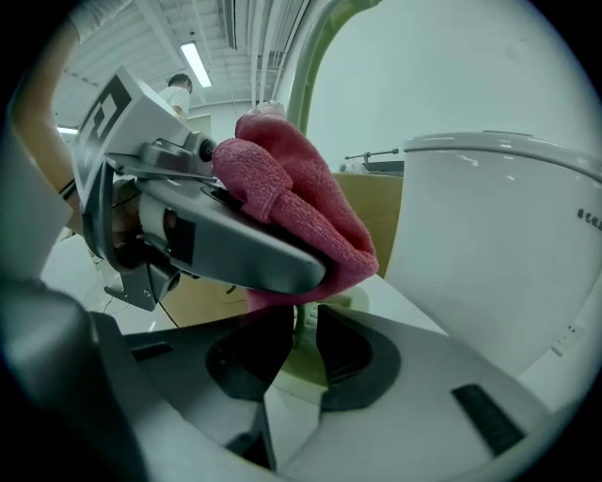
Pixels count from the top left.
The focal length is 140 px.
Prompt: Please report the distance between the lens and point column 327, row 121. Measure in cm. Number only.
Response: 85.1

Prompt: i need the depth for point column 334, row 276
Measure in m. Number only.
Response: 0.094

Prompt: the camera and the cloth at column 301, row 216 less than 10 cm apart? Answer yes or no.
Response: yes

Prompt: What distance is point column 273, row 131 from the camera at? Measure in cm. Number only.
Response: 8.0

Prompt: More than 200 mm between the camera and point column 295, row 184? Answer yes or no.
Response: no

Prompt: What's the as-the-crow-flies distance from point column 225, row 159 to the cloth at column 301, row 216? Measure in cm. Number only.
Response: 6.0

